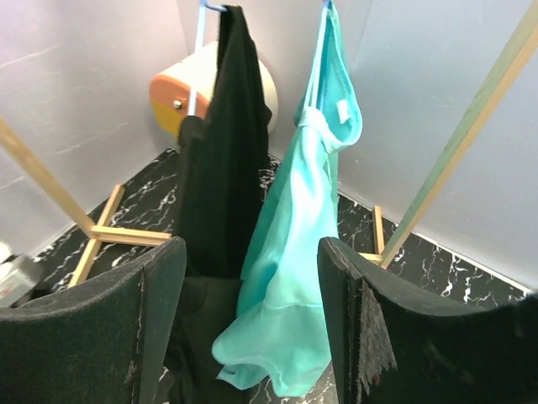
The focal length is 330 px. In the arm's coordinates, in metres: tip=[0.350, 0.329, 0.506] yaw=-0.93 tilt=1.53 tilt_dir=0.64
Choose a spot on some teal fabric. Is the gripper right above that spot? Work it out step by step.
Teal fabric: pixel (277, 340)
Where the gripper would land: (264, 331)
Offset right in the image ≈ 0.011 m
Offset up in the image ≈ -0.002 m
Image right, in the arm's axes = (cos(yaw), sin(yaw)) = (cos(-0.93), sin(-0.93)) = (0.598, -0.802)
Image up, in the arm's axes = (-sin(yaw), cos(yaw)) = (0.802, 0.598)
Move = offset right * image right + offset up * image up = 0.011 * (0.598, -0.802) + (-0.002) * (0.802, 0.598) = (0.005, -0.010) m
Goal = tip + move = (0.350, 0.329) + (0.005, -0.010) = (0.355, 0.319) m
Distance to move = sqrt(0.005^2 + (-0.010)^2) = 0.011 m
Lined up (within 0.02 m)? 0.011 < 0.02, so yes
